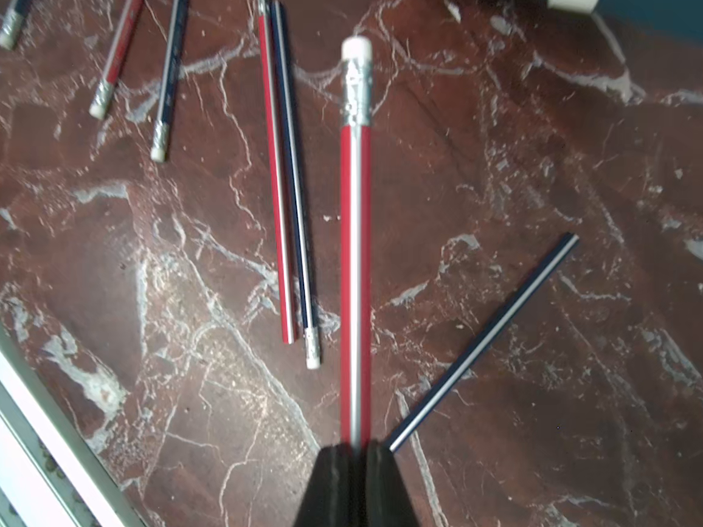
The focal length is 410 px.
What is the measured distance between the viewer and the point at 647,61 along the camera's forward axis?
0.22 meters

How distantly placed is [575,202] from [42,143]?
0.30 meters

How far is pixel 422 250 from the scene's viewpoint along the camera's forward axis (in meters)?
0.22

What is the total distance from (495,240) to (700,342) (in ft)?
0.38

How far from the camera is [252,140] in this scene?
226mm

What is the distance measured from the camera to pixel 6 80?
23.3cm

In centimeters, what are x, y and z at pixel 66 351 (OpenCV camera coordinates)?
(-15.6, 4.4, 22.7)

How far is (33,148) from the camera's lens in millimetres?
231

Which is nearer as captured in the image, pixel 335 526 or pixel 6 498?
pixel 335 526

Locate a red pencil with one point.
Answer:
[357, 253]

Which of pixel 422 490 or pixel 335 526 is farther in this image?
pixel 422 490

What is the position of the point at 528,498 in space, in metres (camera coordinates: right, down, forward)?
(0.090, 0.110, 0.216)

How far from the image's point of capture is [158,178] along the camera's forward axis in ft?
0.75

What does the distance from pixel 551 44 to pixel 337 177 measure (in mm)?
138

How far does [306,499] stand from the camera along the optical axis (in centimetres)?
7.8

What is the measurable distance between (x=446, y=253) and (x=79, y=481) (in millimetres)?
225

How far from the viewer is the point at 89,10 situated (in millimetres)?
232

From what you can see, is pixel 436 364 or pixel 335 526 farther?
pixel 436 364
